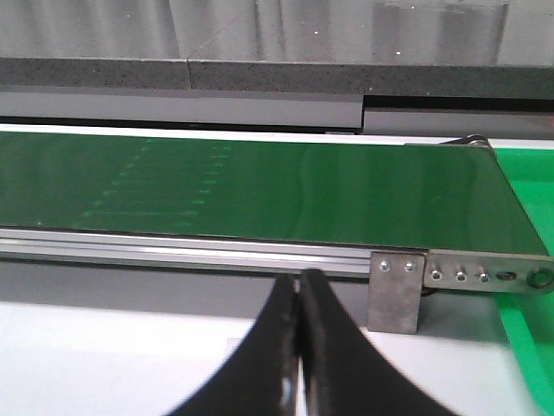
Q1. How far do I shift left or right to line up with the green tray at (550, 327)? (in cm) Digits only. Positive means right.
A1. 17.1

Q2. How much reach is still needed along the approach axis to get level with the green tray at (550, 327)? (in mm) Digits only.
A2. 158

